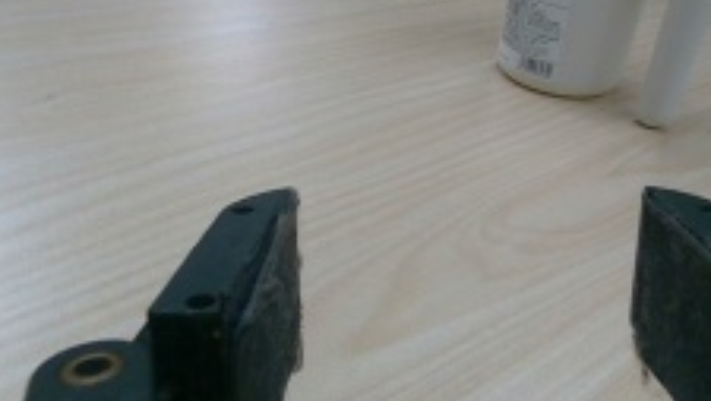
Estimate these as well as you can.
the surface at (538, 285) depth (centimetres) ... 22.4
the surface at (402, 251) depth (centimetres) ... 23.3
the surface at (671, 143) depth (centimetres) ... 32.1
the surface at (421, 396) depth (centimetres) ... 18.2
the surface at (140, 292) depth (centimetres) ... 20.7
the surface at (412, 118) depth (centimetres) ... 31.9
